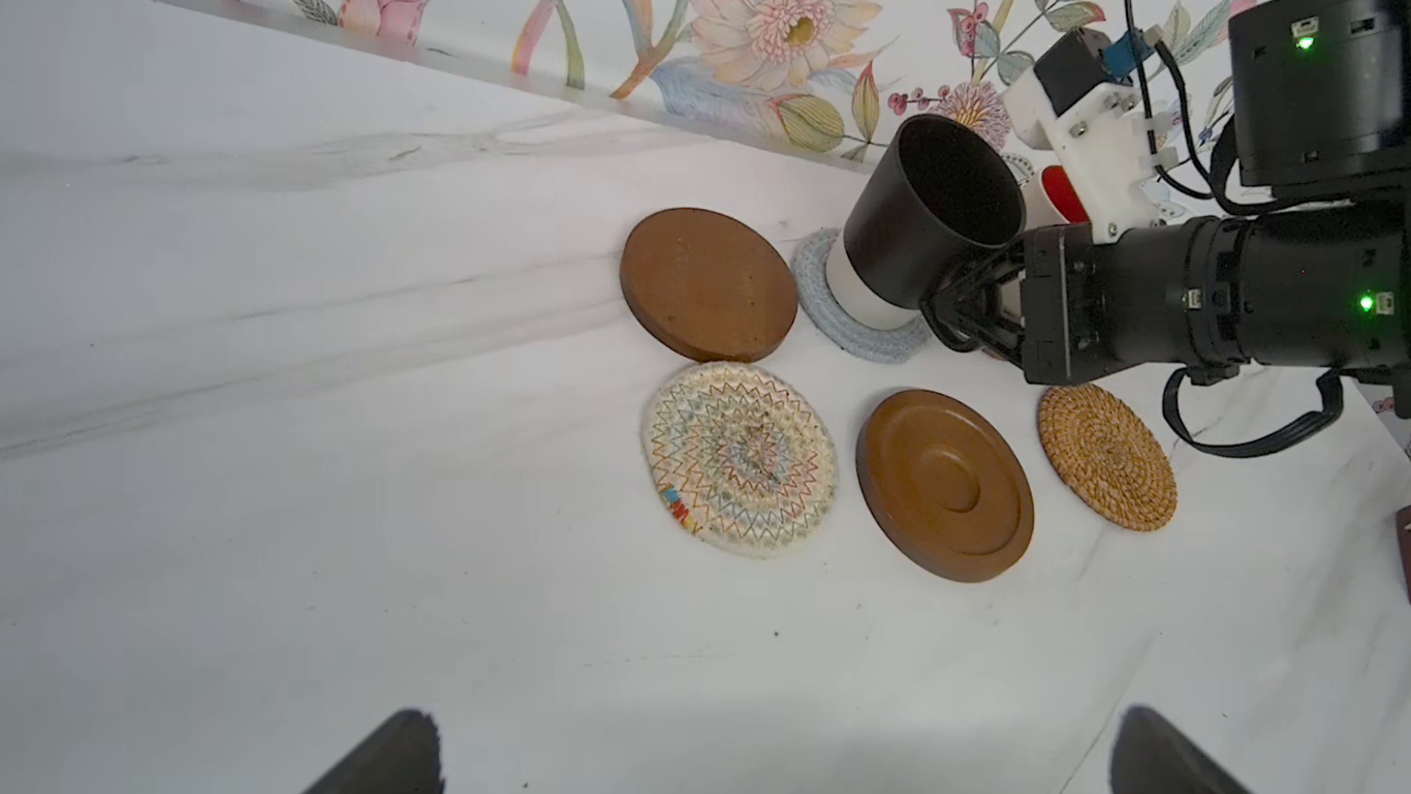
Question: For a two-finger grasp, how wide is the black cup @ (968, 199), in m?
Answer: 0.067

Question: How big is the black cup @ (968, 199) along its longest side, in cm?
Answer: 10.7

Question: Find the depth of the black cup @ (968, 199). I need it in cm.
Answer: 42.4

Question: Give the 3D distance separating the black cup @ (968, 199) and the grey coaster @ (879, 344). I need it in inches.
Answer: 3.9

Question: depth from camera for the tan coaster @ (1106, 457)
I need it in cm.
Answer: 46.3

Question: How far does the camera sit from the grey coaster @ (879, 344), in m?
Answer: 0.442

